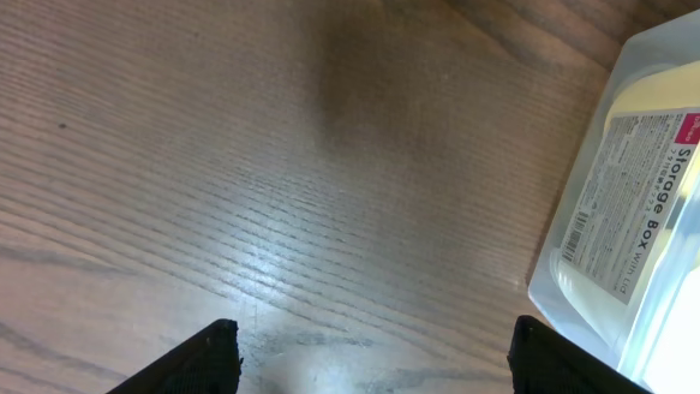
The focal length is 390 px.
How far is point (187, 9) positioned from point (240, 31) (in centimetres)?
2.8

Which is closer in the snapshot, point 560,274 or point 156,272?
point 560,274

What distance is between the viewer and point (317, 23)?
204 mm

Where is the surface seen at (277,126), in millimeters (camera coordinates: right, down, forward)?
(-38, -38, 214)

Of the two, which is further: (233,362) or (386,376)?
(386,376)

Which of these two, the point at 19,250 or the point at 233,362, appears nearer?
the point at 233,362

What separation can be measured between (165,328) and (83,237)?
0.068 m

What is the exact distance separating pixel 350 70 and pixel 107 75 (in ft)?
0.409

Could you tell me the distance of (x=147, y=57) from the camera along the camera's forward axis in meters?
0.205

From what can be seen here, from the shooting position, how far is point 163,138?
0.698ft

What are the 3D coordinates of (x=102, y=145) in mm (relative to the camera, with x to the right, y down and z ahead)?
(-131, -27, 213)

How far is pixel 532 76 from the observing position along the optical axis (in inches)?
8.38

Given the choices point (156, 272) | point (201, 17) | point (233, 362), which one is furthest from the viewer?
point (156, 272)

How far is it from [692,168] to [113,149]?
10.27 inches

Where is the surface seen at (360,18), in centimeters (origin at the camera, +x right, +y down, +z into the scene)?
(0.6, -9.3, 20.5)

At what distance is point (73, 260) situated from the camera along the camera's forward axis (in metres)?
0.224

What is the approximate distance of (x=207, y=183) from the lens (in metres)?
0.218

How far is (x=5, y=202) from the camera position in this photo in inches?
8.52

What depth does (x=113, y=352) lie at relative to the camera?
9.27 inches

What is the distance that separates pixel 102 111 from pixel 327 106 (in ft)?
0.383

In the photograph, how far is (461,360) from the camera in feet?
0.804

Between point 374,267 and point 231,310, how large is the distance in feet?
0.289

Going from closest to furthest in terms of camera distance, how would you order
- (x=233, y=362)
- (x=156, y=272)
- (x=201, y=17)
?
(x=233, y=362) < (x=201, y=17) < (x=156, y=272)
